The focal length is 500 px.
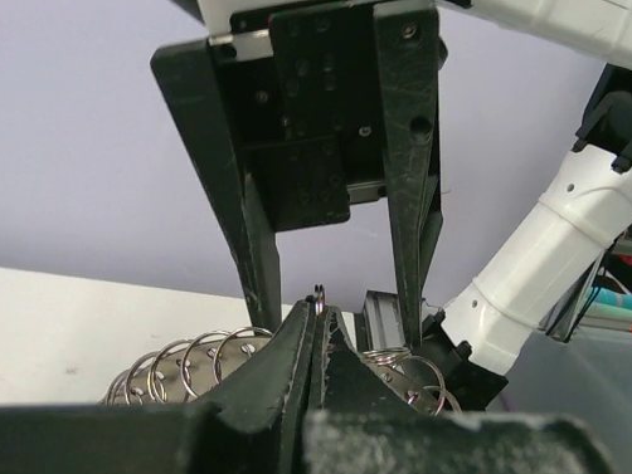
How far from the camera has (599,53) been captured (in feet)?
1.019

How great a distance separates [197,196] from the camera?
70.3cm

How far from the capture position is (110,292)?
2.200 feet

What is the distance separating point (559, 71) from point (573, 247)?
337 mm

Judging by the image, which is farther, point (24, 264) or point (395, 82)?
point (24, 264)

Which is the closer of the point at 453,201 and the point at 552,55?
the point at 552,55

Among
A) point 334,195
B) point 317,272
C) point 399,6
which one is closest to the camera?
point 399,6

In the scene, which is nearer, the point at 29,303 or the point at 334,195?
the point at 334,195

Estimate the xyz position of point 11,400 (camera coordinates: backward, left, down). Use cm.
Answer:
(-48.4, 29.7, 16.0)

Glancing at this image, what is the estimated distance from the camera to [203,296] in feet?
2.289

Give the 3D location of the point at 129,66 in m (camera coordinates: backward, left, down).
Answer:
(-0.632, 0.233, -0.213)

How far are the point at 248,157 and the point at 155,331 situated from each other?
47.8cm

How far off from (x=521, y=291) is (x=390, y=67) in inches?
10.84

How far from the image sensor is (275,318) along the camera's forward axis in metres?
0.189

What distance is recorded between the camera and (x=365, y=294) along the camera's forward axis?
2.501 feet

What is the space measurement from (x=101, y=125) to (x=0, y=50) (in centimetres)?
13.9

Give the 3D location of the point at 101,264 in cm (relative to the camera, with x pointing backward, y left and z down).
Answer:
(-74.8, 32.0, 4.2)

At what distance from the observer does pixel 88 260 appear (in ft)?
2.443

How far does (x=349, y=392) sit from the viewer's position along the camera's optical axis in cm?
8.1

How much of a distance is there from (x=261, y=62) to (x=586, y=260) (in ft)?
1.043

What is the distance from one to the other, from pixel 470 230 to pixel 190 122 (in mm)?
594

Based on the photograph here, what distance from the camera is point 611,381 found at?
65.7 cm

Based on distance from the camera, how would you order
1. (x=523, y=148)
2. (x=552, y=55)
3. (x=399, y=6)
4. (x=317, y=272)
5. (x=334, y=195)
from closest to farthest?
(x=399, y=6), (x=334, y=195), (x=552, y=55), (x=523, y=148), (x=317, y=272)
